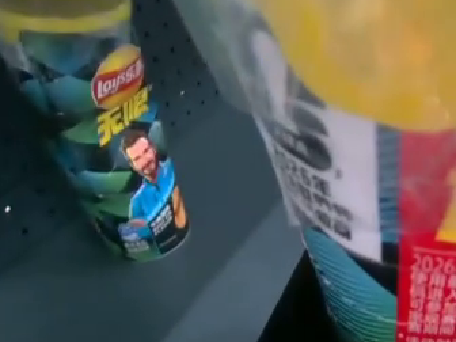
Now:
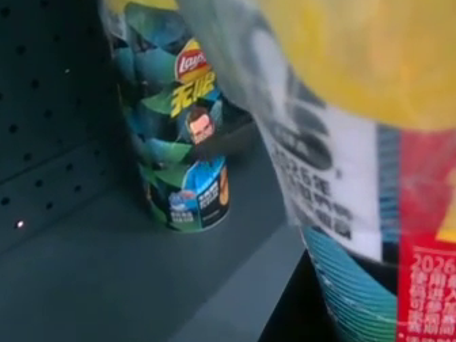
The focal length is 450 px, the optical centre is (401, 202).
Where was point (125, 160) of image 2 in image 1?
[73, 194]
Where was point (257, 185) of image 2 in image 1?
[218, 201]
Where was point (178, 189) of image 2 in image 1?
[125, 219]
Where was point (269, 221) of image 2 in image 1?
[231, 241]
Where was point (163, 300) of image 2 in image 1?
[124, 337]
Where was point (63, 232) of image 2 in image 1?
[12, 279]
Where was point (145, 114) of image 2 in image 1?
[70, 147]
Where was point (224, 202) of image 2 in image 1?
[181, 225]
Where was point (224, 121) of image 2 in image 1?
[166, 142]
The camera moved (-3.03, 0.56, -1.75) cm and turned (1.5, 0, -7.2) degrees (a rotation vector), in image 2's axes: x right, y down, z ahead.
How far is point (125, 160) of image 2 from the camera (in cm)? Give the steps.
Same point in image 1: (73, 194)
Lens distortion: small
With the camera's turn undone = (73, 194) rotated by (-1.5, 0, 7.2) degrees = (76, 165)
Parallax in x = 76 − 125 = -49 px
Pixels from centre = 76 − 401 = -325 px
Depth = (focal length × move right − pixels from centre × move ahead) ÷ parallax = (450 × (-3.03) − (-325) × (-1.75)) ÷ (-49) = (-1363.5 − 568.75) ÷ (-49) = -1932.25 ÷ (-49) = 39.4 cm
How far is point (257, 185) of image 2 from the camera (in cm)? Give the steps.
Same point in image 1: (218, 201)
Lens distortion: small
With the camera's turn undone = (218, 201) rotated by (-1.5, 0, 7.2) degrees = (219, 190)
Parallax in x = 219 − 257 = -38 px
Pixels from centre = 219 − 401 = -182 px
Depth = (focal length × move right − pixels from centre × move ahead) ÷ parallax = (450 × (-3.03) − (-182) × (-1.75)) ÷ (-38) = (-1363.5 − 318.5) ÷ (-38) = -1682 ÷ (-38) = 44.3 cm
